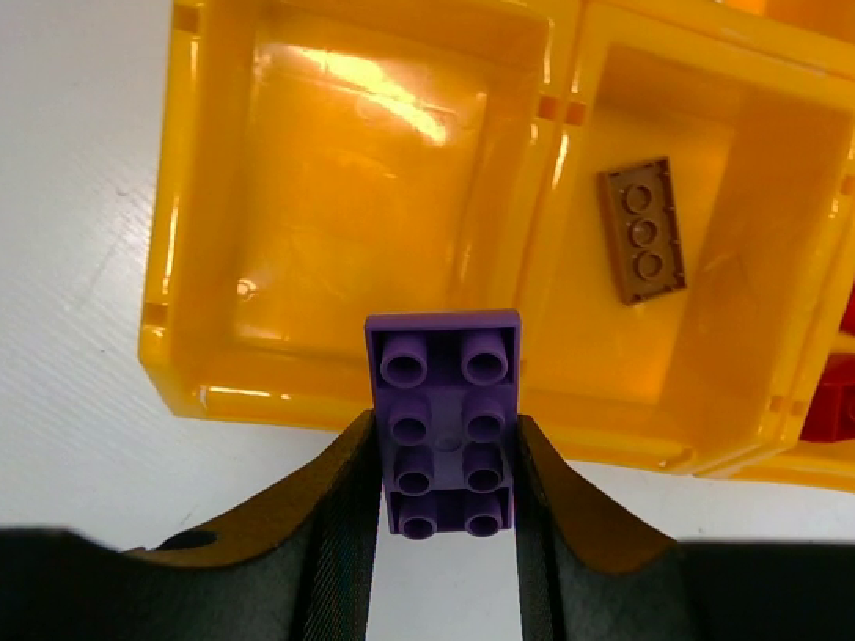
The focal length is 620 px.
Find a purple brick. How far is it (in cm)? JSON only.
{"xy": [442, 368], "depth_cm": 13.1}
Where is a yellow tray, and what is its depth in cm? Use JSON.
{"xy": [390, 140], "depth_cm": 26.4}
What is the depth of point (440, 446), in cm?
14.1
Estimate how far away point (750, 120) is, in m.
0.259
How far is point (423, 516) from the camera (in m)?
0.143
